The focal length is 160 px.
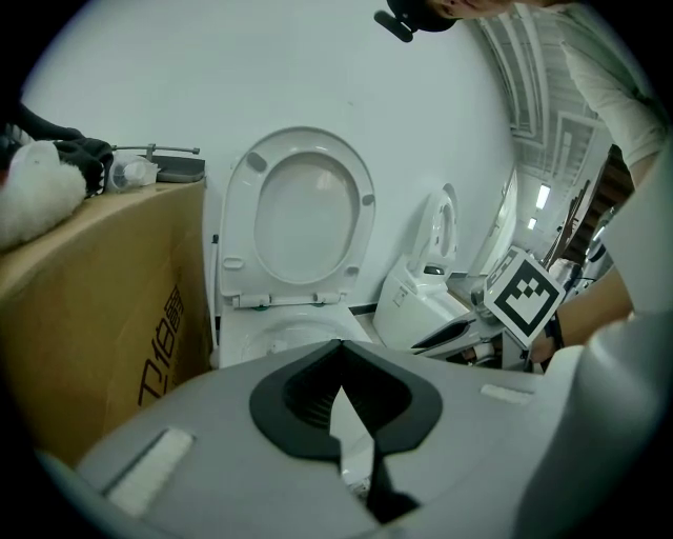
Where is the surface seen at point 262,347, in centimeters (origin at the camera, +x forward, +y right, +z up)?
(37.0, -20.1, -21.4)

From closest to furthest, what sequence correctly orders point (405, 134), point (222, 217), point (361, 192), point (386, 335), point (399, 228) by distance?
point (222, 217), point (361, 192), point (405, 134), point (399, 228), point (386, 335)

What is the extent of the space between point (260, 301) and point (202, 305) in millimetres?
332

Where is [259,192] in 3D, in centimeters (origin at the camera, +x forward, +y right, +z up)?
(25.8, -14.6, 13.8)

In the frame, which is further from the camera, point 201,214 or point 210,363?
point 210,363

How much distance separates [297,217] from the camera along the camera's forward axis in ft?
1.087

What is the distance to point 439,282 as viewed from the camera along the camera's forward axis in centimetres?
86.2

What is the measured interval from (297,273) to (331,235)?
0.127 m

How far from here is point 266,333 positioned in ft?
1.224

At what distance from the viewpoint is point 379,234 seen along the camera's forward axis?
79.2cm

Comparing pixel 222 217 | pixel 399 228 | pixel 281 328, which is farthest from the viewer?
pixel 399 228

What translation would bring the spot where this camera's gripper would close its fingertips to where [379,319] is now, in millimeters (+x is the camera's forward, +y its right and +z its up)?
(879, 256, -289)

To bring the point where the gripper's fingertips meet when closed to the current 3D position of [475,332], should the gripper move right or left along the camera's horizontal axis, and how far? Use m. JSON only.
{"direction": "right", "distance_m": 0.150}

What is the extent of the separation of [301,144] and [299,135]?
0.79 inches

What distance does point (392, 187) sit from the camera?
683 millimetres

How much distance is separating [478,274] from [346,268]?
387.3cm

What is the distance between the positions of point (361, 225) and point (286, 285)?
0.243 m

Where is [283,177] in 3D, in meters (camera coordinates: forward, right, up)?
(0.281, -0.109, 0.178)

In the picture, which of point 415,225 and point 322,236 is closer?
point 322,236

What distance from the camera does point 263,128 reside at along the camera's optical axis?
14.12 inches

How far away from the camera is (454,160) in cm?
77.7

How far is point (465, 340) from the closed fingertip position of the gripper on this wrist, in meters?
0.142

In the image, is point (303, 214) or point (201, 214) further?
point (201, 214)

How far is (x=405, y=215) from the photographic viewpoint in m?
0.813

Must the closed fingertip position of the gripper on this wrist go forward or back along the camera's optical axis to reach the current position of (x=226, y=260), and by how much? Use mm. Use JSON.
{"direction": "forward", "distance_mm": 166}

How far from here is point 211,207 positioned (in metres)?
0.405

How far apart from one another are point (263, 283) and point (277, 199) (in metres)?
0.188
